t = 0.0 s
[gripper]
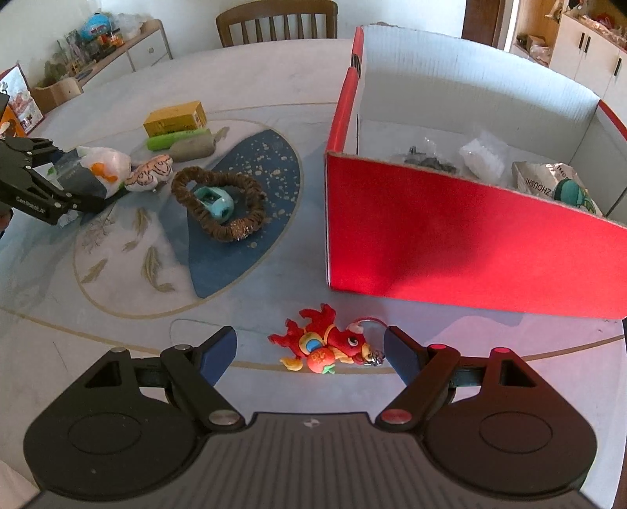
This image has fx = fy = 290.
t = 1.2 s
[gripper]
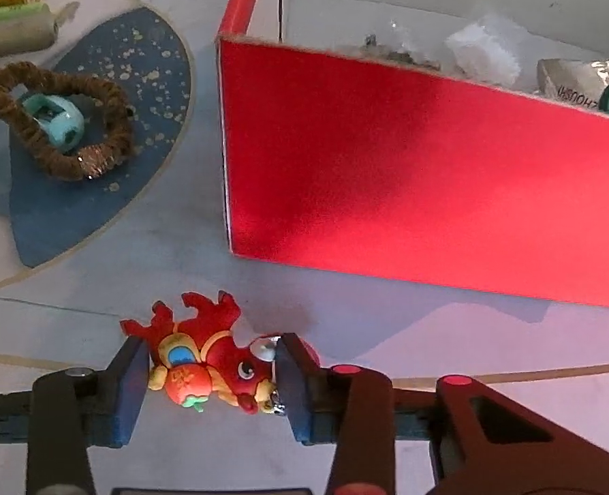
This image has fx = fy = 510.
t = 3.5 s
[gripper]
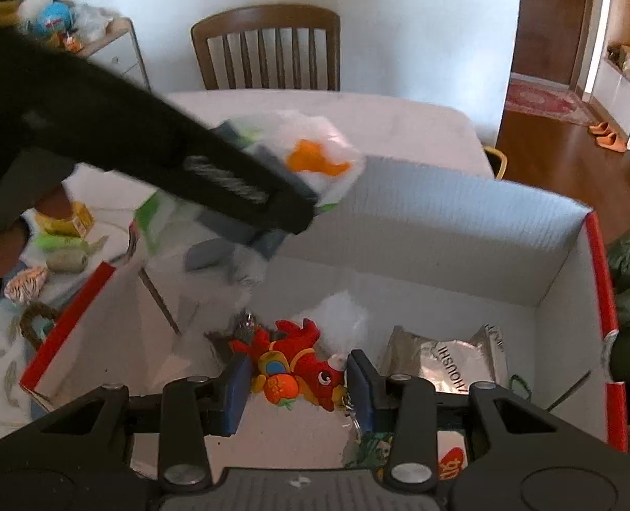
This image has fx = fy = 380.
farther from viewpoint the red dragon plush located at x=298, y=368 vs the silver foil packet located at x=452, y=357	silver foil packet
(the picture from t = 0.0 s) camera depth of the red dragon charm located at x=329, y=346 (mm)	157
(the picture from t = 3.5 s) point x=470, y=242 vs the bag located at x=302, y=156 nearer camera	bag located at x=302, y=156
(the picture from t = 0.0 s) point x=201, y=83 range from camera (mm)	380
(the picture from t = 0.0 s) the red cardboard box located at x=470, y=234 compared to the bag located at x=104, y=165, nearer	red cardboard box
